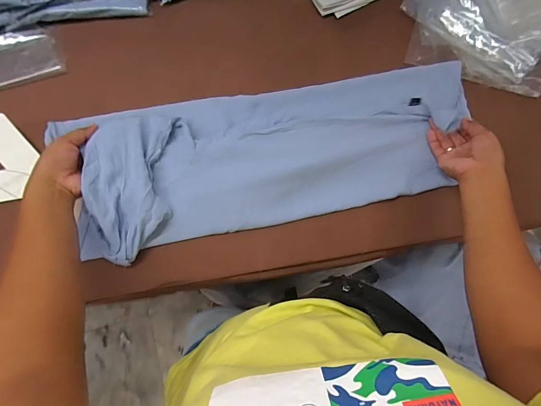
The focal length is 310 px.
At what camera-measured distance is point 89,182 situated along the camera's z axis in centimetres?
40.4

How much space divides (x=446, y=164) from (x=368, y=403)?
0.365 meters

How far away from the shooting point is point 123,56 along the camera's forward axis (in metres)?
0.507

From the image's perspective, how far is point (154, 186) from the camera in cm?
43.2

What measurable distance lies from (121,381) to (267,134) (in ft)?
4.124

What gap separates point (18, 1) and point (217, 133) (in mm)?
330

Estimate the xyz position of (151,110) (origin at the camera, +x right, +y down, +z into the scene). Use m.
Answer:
(-0.175, -0.136, 0.458)

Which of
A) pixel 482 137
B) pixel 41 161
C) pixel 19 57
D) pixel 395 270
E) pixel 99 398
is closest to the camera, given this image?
pixel 41 161

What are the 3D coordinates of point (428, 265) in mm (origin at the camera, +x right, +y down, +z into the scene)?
(406, 161, 803)

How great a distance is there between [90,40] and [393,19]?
0.490m

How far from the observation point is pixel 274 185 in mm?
458

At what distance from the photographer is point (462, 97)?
0.497 m

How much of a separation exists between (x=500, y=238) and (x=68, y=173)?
0.526 metres

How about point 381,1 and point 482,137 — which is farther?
point 381,1

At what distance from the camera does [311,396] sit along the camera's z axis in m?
0.193

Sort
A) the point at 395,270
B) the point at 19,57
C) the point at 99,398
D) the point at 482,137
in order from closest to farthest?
the point at 482,137 < the point at 19,57 < the point at 395,270 < the point at 99,398

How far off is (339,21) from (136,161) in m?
0.395

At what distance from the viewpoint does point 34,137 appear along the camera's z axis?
46.4 centimetres

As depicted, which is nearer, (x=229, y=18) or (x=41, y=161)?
(x=41, y=161)

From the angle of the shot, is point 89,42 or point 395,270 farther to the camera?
point 395,270

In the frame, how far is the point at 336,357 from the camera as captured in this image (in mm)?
276

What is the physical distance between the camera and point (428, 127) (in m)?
0.488

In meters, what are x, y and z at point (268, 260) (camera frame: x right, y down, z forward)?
(-0.003, 0.086, 0.465)
